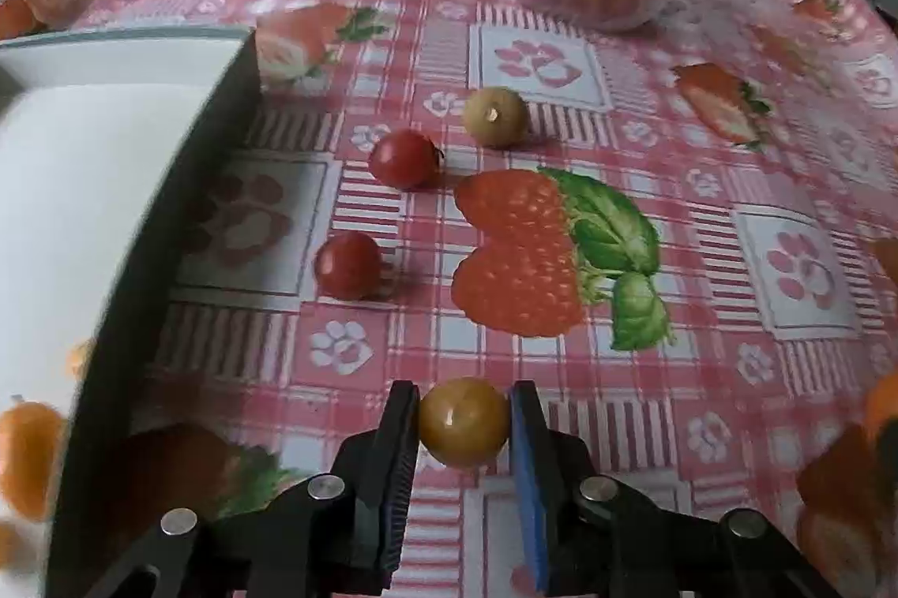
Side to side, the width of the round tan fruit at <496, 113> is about 27 millimetres.
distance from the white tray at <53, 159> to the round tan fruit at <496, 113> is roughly 213 millimetres
